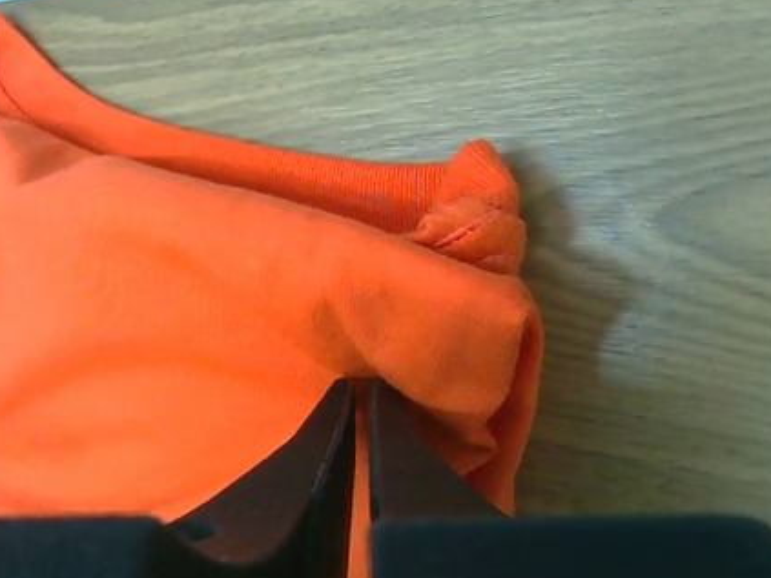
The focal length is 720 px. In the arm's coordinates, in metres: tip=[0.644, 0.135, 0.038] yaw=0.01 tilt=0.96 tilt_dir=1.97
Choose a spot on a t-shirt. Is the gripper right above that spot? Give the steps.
T-shirt: at (102, 299)
Where the gripper would land: (396, 389)
Gap right in the image ≈ -0.066 m
Gap up in the image ≈ 0.022 m
Image right, in the arm's axes = (cos(yaw), sin(yaw)) = (cos(0.01), sin(0.01)) = (1.000, 0.010)
Image up, in the arm's axes = (-sin(yaw), cos(yaw)) = (-0.010, 1.000)
Move = gap right * image right + gap up * image up = -0.066 * (1.000, 0.010) + 0.022 * (-0.010, 1.000) = (-0.066, 0.021) m
Goal = tip + move = (0.644, 0.135) + (-0.066, 0.021) = (0.578, 0.156) m
Distance to move = sqrt((-0.066)^2 + 0.021^2) = 0.069 m
Lined up (within 0.02 m)? 0.069 >= 0.02, so no
